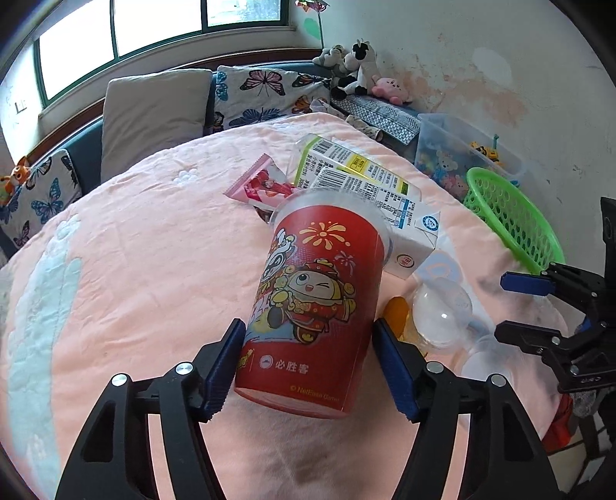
Comparing the point at x=194, y=173 and the point at x=292, y=344, the smaller distance from the camera belongs to the point at x=292, y=344.
Looking through the camera, the point at x=412, y=334 is about 0.157m away.
The z-distance from the camera to the point at x=280, y=151 is 0.343m.
The depth of the point at x=243, y=100 is 0.850m.
Behind the point at x=170, y=183, at a greater camera distance, sits the point at x=357, y=119, by 0.670m.
